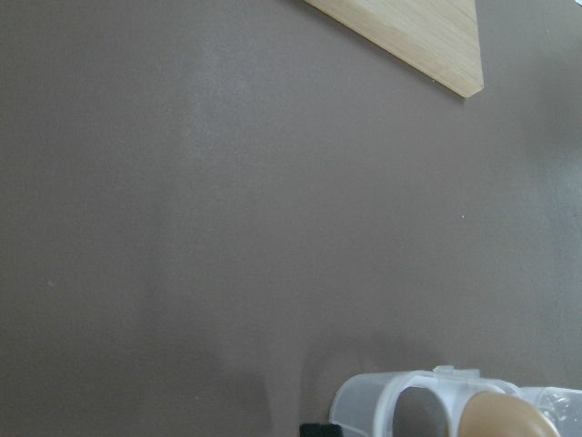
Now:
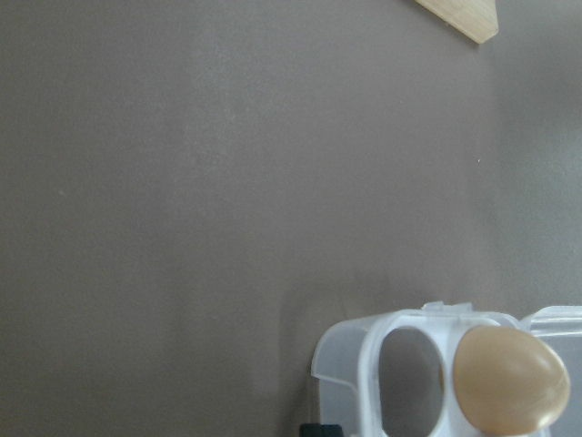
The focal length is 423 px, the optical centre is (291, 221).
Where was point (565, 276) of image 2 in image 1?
[550, 331]
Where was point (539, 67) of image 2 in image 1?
[526, 117]
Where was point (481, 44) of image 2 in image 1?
[467, 98]
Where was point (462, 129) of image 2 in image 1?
[447, 187]
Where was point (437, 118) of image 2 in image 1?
[422, 178]
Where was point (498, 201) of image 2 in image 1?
[483, 259]
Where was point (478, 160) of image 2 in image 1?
[463, 218]
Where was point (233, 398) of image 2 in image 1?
out of view
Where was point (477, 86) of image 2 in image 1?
[463, 142]
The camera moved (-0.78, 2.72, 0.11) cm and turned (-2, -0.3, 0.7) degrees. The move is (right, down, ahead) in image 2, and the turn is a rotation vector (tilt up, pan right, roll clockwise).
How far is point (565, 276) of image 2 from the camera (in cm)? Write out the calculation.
Match in image 1: (550, 331)
Lens distortion: small
Without the rotation = (550, 331) rotated by (2, 0.3, -0.7) degrees = (552, 313)
Shift in y = 313 − 276 = 37 px
Pixels from centre = 313 − 221 = 92 px
Depth = (focal length × move down − pixels from centre × move ahead) ÷ shift = (423 × 2.72 − 92 × 0.11) ÷ 37 = (1150.56 − 10.12) ÷ 37 = 1140.44 ÷ 37 = 30.8 cm
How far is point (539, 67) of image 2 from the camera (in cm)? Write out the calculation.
Match in image 1: (526, 117)
Lens distortion: small
Without the rotation = (526, 117) rotated by (2, 0.3, -0.7) degrees = (530, 98)
Shift in y = 98 − 67 = 31 px
Pixels from centre = 98 − 221 = -123 px
Depth = (focal length × move down − pixels from centre × move ahead) ÷ shift = (423 × 2.72 − (-123) × 0.11) ÷ 31 = (1150.56 − (-13.53)) ÷ 31 = 1164.09 ÷ 31 = 37.6 cm
